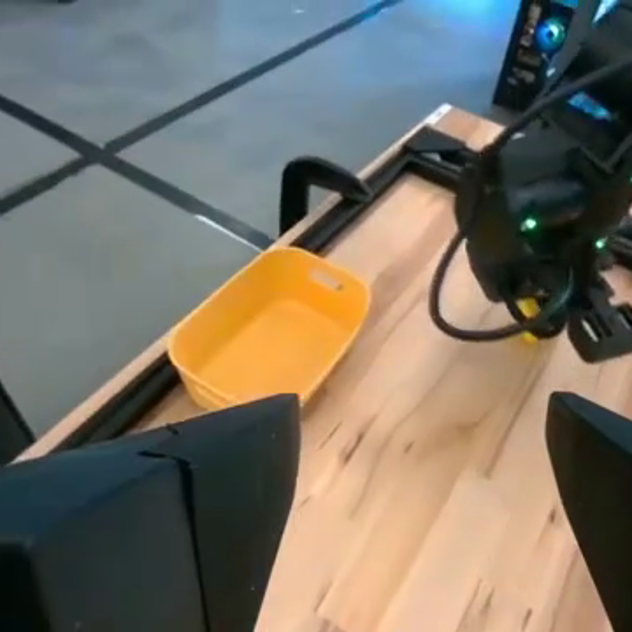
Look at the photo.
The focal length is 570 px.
| the orange-yellow bin width estimate (cm) | 11 |
| the orange-yellow bin actual length (cm) | 16 |
